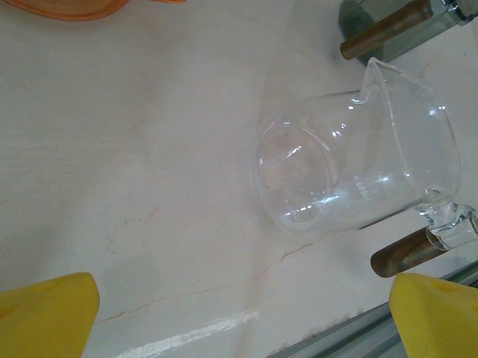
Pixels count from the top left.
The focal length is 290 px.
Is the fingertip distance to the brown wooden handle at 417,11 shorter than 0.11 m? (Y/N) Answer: N
